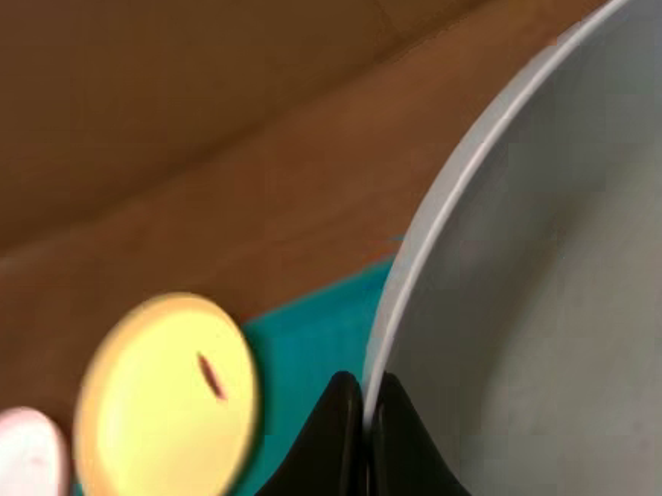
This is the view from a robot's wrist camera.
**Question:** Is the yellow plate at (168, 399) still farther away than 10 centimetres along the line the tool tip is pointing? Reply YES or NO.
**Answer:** YES

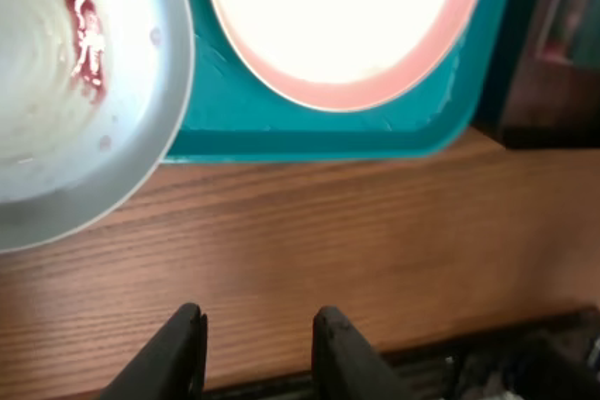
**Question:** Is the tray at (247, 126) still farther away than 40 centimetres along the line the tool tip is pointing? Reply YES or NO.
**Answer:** NO

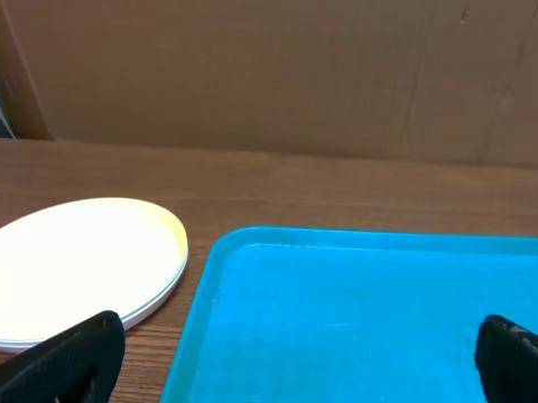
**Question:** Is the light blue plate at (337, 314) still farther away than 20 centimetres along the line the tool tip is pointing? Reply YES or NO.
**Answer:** NO

